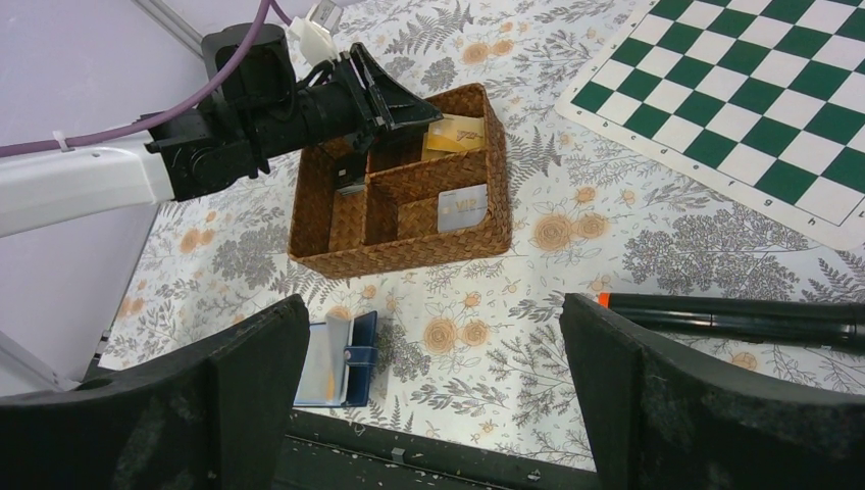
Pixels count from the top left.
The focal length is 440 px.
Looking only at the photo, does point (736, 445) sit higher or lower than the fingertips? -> Lower.
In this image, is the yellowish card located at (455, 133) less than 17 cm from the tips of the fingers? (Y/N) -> N.
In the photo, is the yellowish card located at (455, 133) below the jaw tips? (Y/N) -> N.
